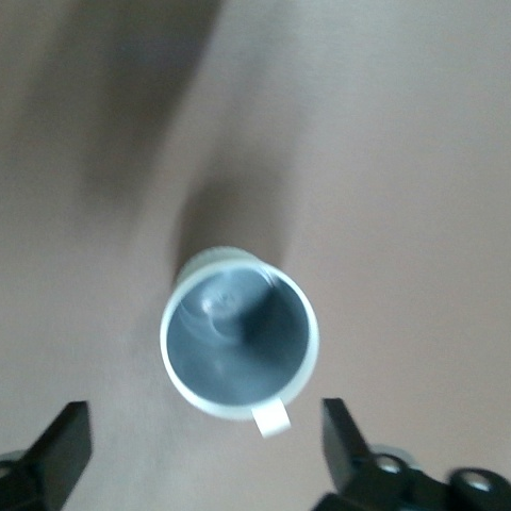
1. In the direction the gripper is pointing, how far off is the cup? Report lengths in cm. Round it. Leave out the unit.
12
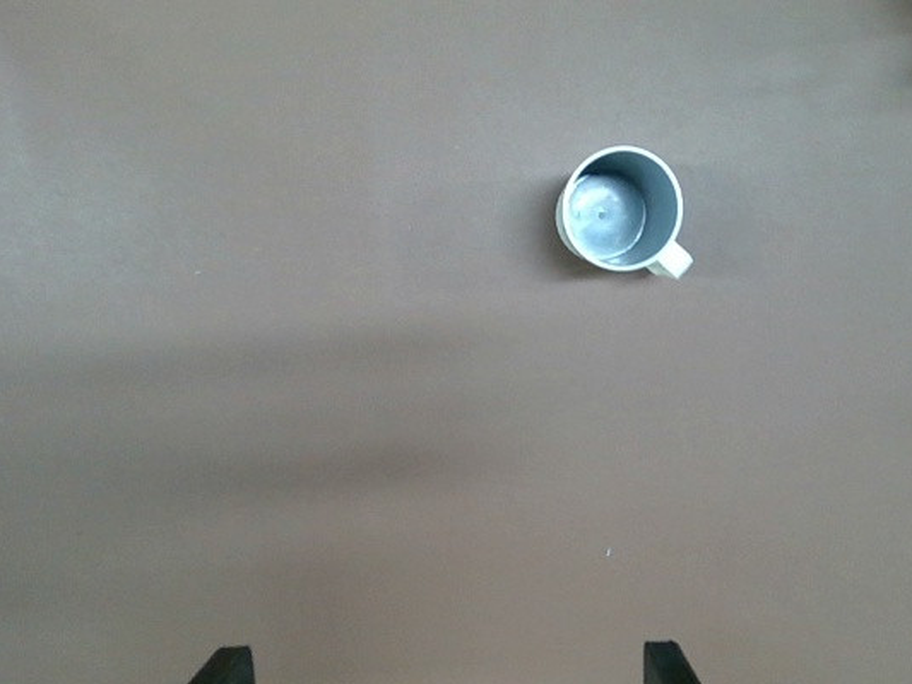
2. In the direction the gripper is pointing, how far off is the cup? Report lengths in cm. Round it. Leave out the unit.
39
